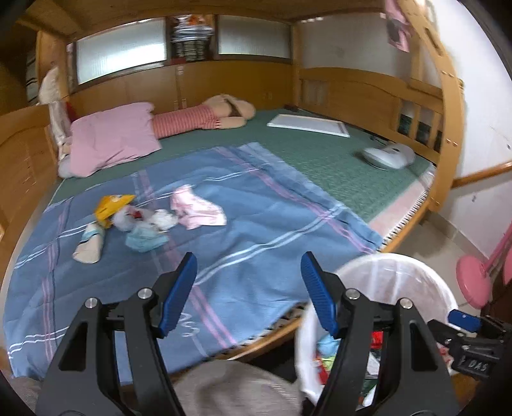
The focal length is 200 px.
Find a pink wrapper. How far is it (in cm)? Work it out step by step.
Position in the image: (197, 211)
Opposite edges: (185, 227), (205, 200)
Apparent span = sqrt((205 - 185)^2 + (227 - 200)^2) = 34 px
Real span: about 7.4 cm
Distance = focal length * real span / apparent span = 200 * 7.4 / 34 = 43.5 cm
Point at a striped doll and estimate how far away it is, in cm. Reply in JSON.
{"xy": [205, 117], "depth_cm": 108.8}
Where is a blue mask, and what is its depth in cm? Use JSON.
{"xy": [144, 240], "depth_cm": 35.8}
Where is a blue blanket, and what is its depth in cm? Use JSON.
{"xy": [256, 230], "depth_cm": 41.2}
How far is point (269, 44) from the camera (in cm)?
131.0
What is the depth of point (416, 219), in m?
0.472
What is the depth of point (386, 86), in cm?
83.4
